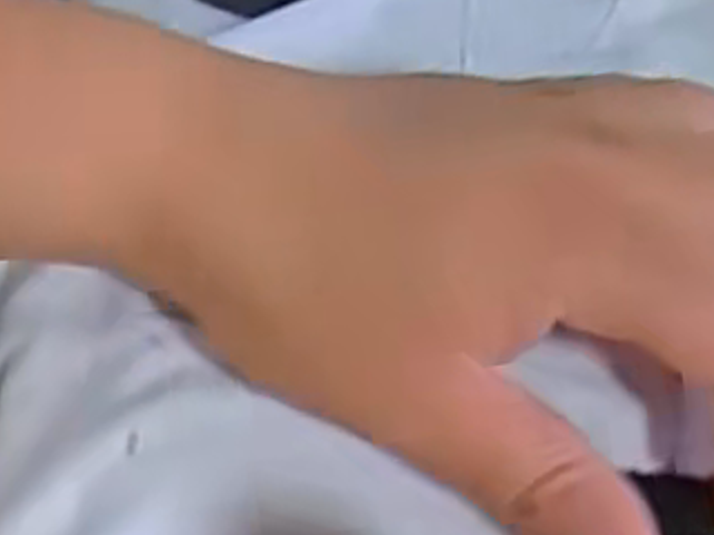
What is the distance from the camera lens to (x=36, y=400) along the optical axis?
0.301 metres

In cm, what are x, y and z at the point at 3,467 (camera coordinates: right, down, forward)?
(-6.9, 3.9, 29.8)

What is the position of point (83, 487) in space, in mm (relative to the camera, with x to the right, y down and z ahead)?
(-51, 41, 287)

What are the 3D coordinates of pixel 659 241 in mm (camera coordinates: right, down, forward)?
(52, -4, 257)

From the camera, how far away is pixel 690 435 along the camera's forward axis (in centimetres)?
30.0

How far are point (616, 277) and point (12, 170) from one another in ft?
0.345

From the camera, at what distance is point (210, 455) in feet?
0.963

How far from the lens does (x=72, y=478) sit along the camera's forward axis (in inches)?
11.32

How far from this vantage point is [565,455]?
261mm

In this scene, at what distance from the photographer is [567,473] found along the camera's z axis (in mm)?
262

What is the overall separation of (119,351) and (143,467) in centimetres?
2.4

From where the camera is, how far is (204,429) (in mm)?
295

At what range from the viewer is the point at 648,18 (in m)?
0.338

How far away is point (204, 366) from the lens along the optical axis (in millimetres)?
299
